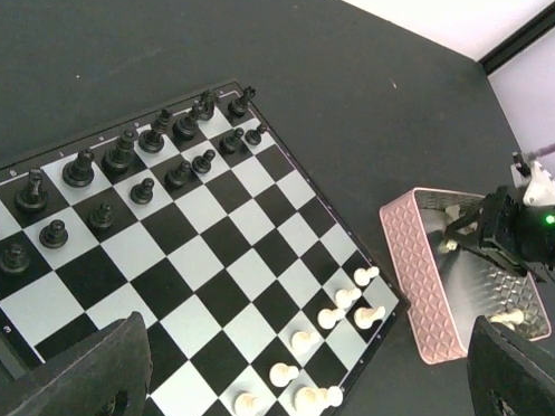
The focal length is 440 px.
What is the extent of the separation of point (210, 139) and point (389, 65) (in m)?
0.372

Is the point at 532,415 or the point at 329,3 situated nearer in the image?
the point at 532,415

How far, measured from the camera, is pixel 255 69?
474 millimetres

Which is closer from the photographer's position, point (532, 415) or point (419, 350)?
point (532, 415)

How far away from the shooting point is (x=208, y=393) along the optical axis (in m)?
0.291

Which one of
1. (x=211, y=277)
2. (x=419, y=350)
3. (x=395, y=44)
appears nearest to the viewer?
(x=211, y=277)

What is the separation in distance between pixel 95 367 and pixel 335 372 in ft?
0.981

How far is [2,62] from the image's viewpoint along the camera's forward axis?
0.332m

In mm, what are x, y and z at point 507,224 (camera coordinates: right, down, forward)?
(226, 16, 415)

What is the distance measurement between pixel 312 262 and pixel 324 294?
0.029 metres

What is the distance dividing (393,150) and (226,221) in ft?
0.923

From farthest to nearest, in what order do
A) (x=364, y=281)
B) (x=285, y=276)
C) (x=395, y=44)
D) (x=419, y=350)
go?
(x=395, y=44), (x=419, y=350), (x=364, y=281), (x=285, y=276)

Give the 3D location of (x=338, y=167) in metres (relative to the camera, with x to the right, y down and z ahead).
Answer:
(0.068, -0.045, 0.477)

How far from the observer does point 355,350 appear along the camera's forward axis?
1.197 ft

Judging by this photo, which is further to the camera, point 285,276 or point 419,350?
point 419,350

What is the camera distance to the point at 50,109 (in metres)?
0.335

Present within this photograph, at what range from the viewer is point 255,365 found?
31.5cm

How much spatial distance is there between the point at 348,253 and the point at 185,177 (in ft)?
0.543

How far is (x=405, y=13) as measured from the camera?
725 mm

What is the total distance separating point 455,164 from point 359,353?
0.359 meters

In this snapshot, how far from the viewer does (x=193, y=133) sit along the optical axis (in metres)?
0.367

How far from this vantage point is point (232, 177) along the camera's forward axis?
1.235 feet

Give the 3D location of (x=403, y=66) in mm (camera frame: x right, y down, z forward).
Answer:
(195, -219, 659)
